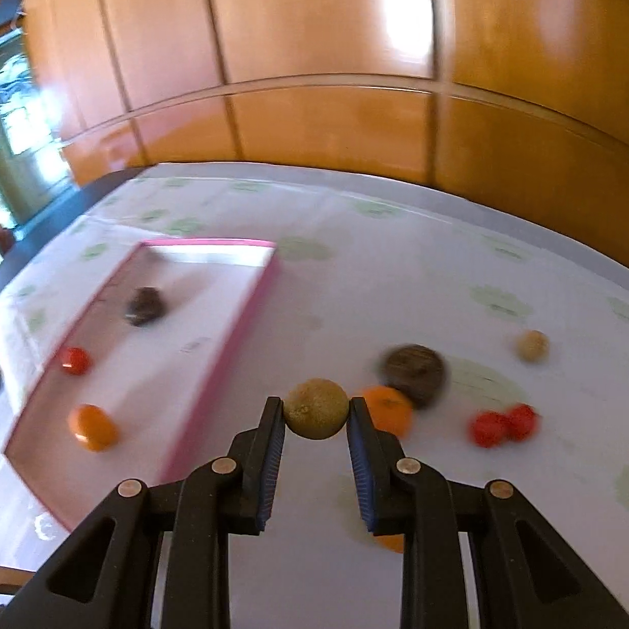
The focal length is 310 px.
Query: Is the breadth of the small round tan-brown fruit smaller than 50 mm?
Result: yep
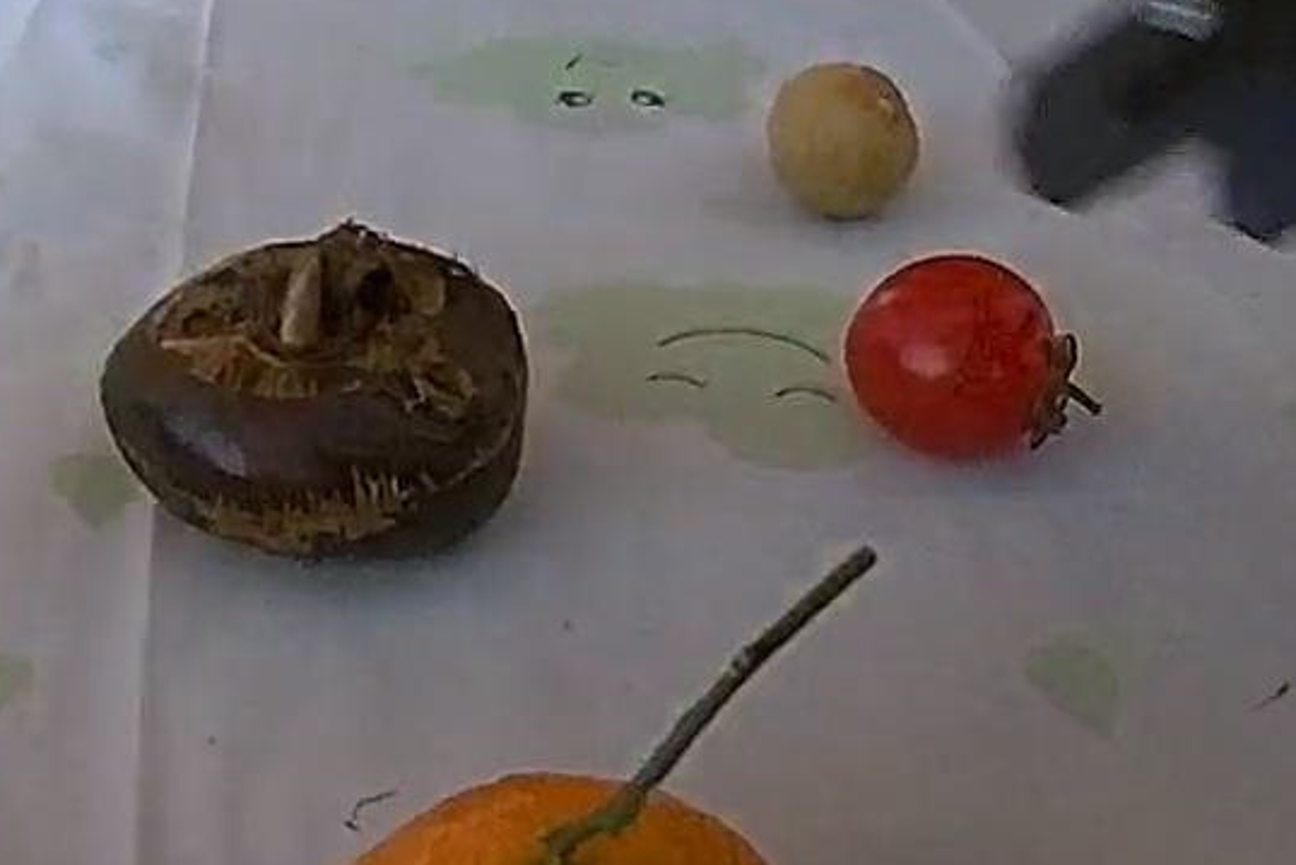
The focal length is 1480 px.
Query: Is the breadth of the dark fruit smaller than 20 mm?
Result: nope
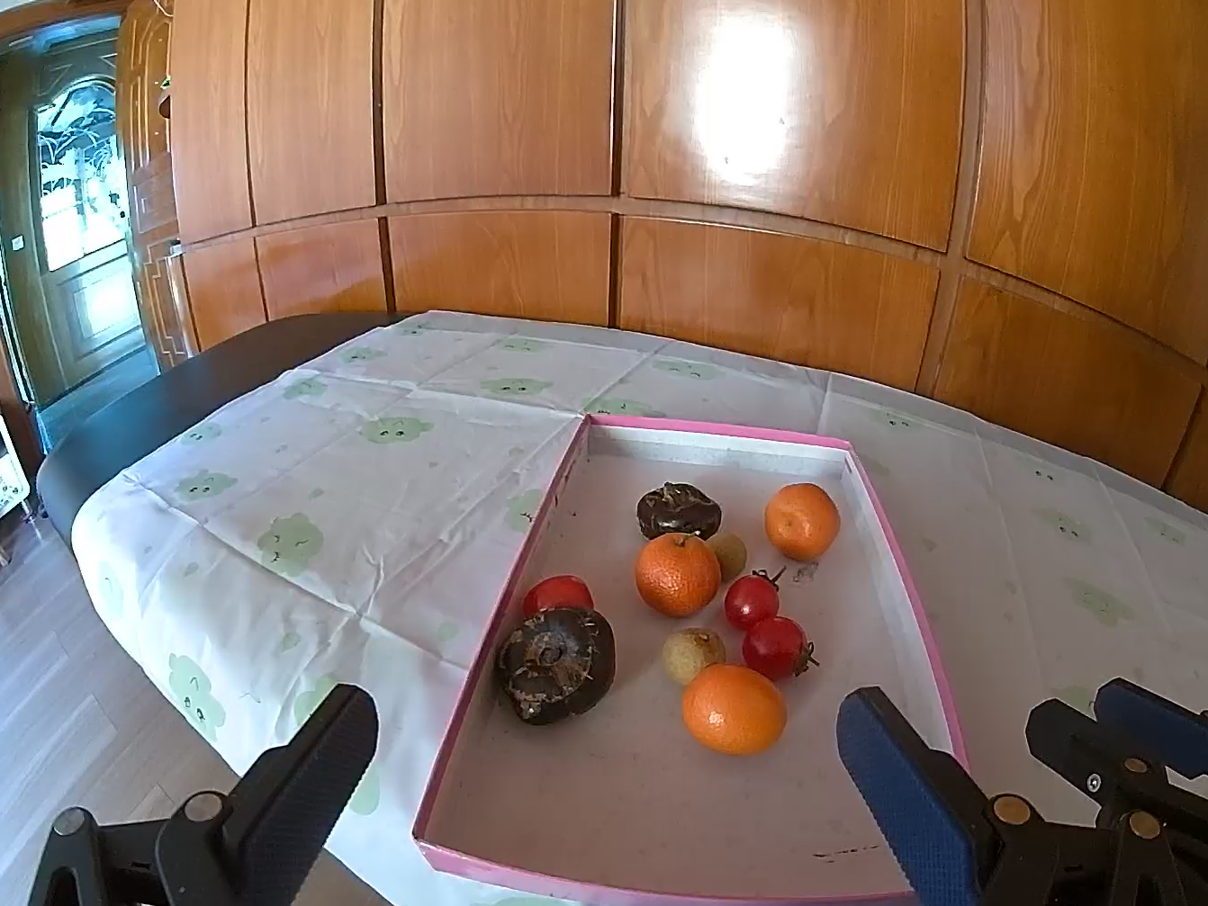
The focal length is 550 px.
Query: Is the breadth of the big dark fruit @ 554,664 smaller than 80 mm?
Result: yep
